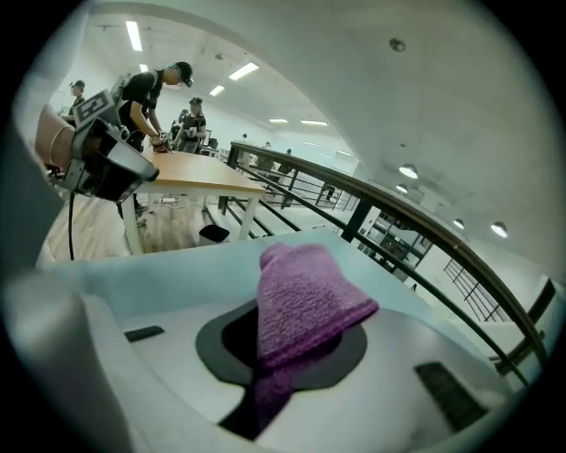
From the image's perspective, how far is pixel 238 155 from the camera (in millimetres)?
1381

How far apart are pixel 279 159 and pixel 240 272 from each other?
0.881 meters

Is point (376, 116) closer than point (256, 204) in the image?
No

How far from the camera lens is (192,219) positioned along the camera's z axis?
4.746 ft

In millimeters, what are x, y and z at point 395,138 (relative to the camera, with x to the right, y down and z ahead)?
(2941, -2246, 2525)

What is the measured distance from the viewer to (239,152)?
137.0 centimetres

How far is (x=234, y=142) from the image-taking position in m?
1.295

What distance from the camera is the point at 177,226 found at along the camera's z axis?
4.076 feet

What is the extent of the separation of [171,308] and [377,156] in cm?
546.7

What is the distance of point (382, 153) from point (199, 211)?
5.136 m

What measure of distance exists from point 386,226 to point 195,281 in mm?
7570

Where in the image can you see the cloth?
(301, 302)

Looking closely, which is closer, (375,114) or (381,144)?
(375,114)

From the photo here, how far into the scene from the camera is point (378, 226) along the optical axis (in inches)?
230.16

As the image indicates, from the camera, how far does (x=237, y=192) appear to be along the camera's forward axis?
75.0 centimetres

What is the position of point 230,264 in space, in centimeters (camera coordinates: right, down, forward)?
(-9.8, 7.4, 22.9)

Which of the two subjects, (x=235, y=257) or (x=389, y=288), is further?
(x=389, y=288)

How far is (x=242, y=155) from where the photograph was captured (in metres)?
1.423
